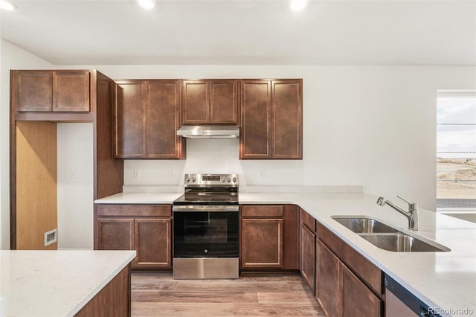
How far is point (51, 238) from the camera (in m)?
3.173
